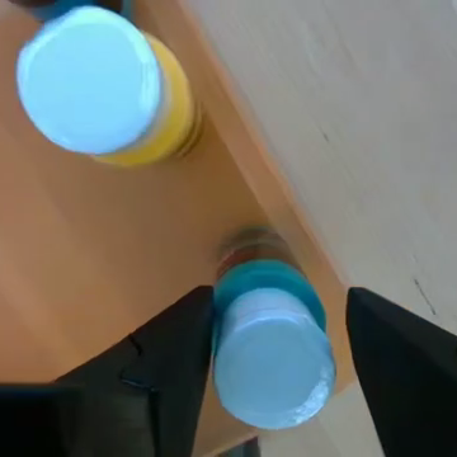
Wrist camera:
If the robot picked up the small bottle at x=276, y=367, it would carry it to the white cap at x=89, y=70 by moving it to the left in the frame.
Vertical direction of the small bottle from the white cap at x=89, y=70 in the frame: down
